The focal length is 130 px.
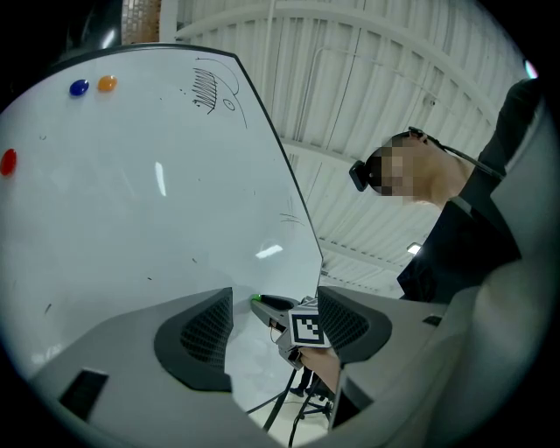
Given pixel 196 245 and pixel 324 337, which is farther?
pixel 196 245

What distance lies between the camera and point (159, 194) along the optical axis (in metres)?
0.147

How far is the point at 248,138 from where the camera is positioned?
1.026 feet

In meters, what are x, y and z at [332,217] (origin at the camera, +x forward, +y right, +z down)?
(2.174, 0.909, -0.094)

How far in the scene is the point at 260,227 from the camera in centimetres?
34.0

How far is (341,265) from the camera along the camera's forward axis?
3052mm

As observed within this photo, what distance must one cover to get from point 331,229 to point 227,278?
242.0cm

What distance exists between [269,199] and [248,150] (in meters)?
0.149

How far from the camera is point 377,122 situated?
0.997m

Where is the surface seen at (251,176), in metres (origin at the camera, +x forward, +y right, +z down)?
(0.319, -0.070, -0.118)

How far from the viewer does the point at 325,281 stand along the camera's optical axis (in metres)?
3.781

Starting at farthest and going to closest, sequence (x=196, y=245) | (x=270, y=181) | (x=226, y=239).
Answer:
(x=270, y=181) → (x=226, y=239) → (x=196, y=245)

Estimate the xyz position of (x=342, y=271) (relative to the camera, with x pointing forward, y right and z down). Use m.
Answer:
(3.278, 1.727, 1.334)

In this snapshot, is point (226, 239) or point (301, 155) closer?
point (226, 239)

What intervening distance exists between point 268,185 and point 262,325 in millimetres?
411

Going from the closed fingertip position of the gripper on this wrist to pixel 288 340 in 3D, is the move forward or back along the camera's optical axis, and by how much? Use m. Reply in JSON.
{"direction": "forward", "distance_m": 0.073}

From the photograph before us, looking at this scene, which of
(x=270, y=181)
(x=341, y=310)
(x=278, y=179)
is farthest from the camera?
(x=278, y=179)

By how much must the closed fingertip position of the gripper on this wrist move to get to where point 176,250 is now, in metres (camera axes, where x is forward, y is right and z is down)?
(0.055, -0.160, -0.012)

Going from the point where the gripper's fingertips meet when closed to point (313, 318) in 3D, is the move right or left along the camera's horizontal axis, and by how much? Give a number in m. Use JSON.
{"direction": "right", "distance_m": 0.043}

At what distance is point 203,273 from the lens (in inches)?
7.83

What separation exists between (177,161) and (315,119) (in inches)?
62.40

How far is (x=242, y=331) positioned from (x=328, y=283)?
4177 mm

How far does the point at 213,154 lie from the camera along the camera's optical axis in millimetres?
226

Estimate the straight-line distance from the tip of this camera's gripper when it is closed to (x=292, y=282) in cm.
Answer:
42.2

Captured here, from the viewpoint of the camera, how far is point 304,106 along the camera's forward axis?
1.140 meters

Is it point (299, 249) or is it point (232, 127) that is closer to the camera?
point (232, 127)

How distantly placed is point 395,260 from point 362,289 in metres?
1.839
